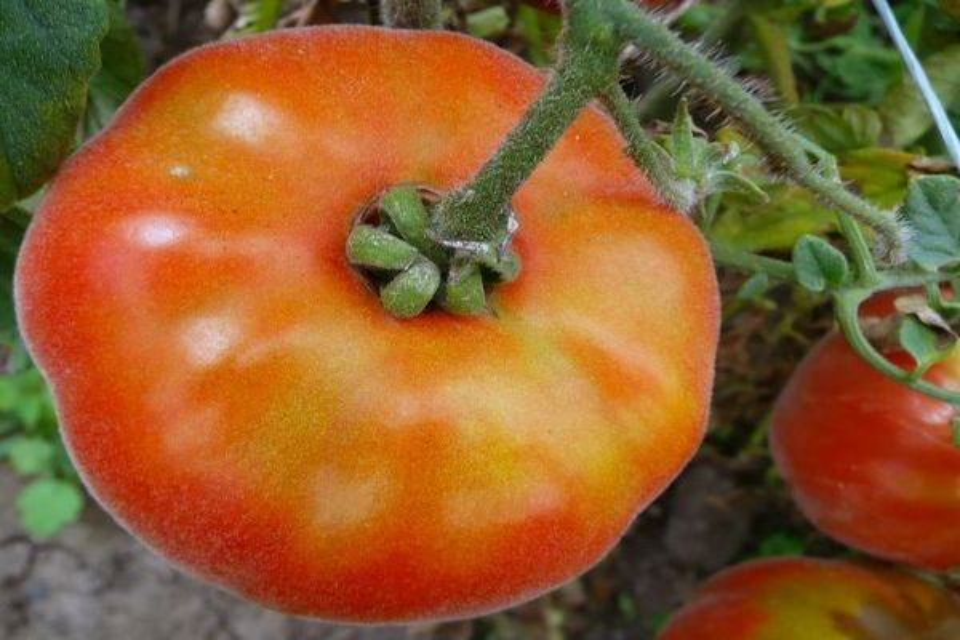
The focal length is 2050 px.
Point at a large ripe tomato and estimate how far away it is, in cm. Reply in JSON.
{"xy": [314, 359], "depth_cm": 31.5}
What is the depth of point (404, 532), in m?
0.318
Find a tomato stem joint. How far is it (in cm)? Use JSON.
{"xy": [423, 258], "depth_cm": 32.6}
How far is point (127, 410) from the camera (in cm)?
31.9
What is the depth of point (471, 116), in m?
0.338
